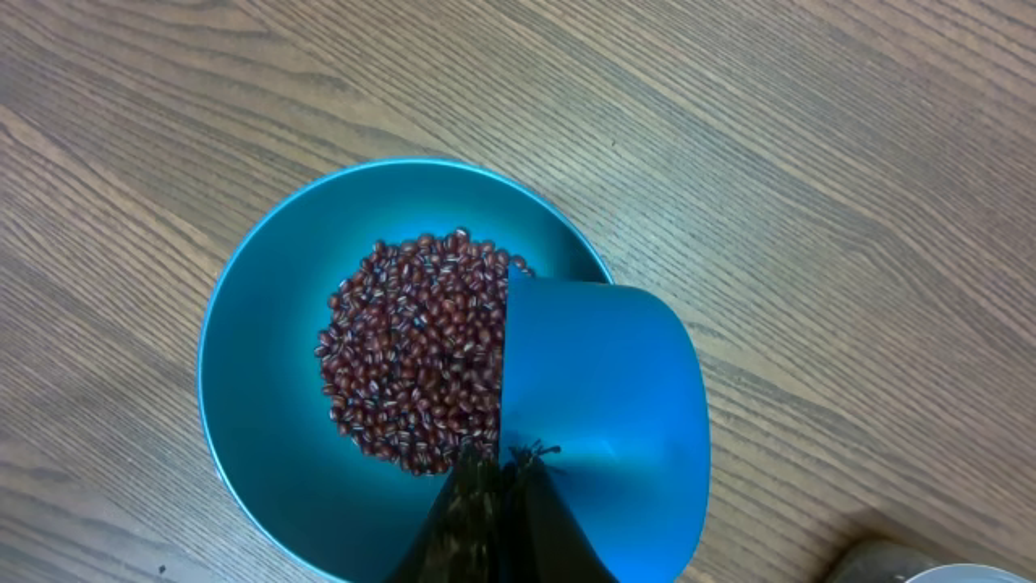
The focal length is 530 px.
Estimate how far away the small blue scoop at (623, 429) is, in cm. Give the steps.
True size ≈ 4.4 cm
Edge pixels: (502, 424), (708, 434)
Apparent size = √((708 − 502)² + (434 − 424)²) = 206 px
Depth = focal length × true size ÷ apparent size = 530 × 4.4 ÷ 206 = 11.3 cm
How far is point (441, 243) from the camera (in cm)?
25.2
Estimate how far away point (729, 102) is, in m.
0.291
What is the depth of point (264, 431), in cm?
22.4
